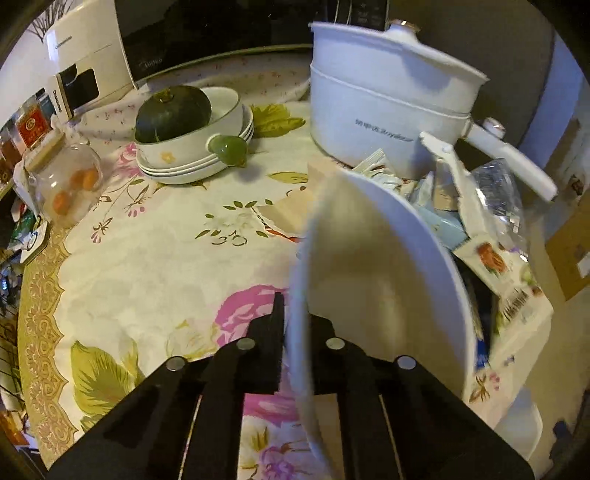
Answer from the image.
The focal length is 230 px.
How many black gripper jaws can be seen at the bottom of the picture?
Two

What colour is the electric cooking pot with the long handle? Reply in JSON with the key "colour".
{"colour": "white"}

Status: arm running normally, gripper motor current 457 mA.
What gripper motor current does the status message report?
457 mA

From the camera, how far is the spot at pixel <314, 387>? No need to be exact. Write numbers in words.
seven centimetres

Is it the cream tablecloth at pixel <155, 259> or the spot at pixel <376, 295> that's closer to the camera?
the spot at pixel <376, 295>

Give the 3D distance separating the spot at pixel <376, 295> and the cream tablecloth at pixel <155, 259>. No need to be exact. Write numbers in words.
twenty-one centimetres

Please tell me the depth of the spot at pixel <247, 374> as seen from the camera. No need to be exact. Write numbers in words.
seven centimetres

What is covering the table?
A floral tablecloth

